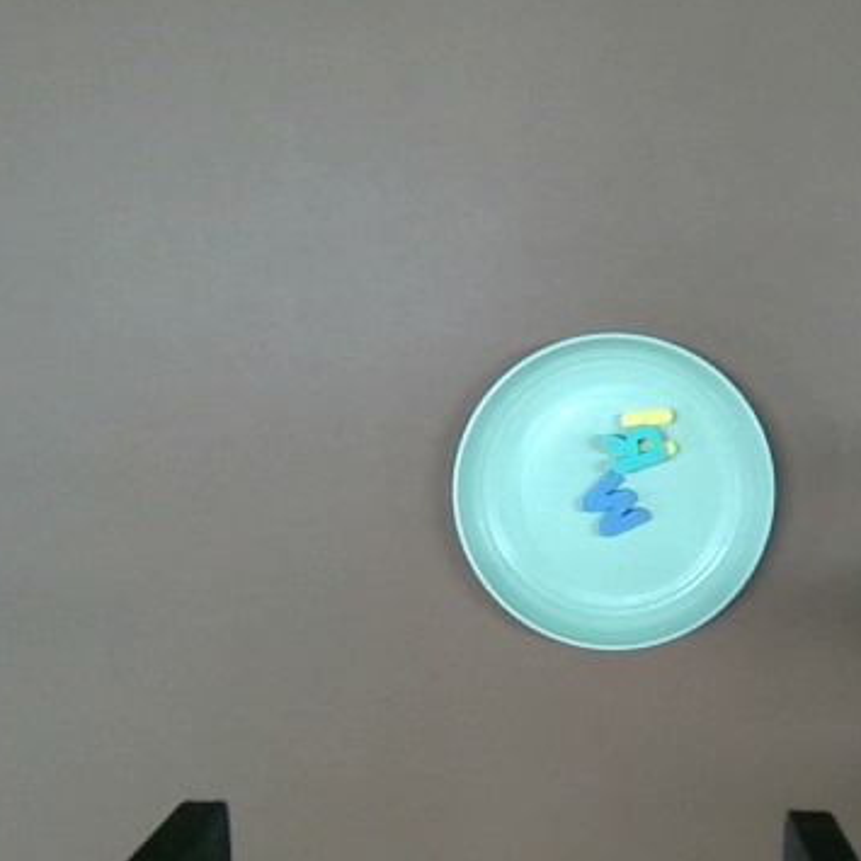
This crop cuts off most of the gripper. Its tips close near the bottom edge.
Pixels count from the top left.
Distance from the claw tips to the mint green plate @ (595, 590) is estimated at 45.0cm.
